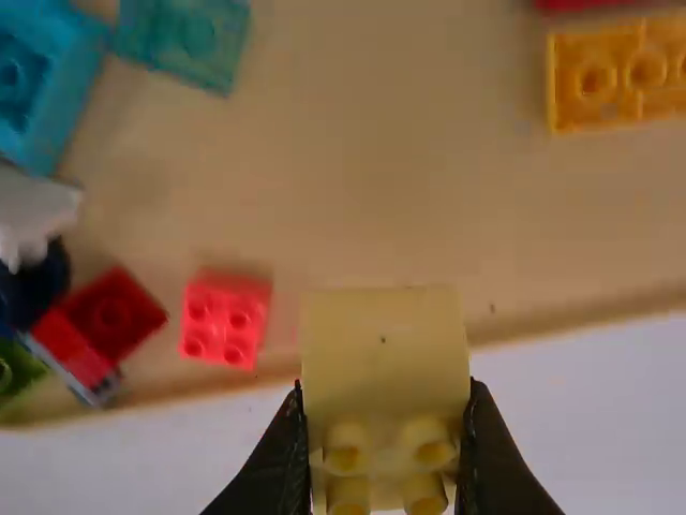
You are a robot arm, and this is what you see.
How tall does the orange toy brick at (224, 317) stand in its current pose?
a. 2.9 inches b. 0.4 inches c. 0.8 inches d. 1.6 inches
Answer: c
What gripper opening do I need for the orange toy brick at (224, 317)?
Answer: 1.3 inches
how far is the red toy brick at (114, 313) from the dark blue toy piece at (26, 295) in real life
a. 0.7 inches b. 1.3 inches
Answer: b
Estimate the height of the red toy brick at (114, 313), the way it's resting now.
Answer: 0.6 inches
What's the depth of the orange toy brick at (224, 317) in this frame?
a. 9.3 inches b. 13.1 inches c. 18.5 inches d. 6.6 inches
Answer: d
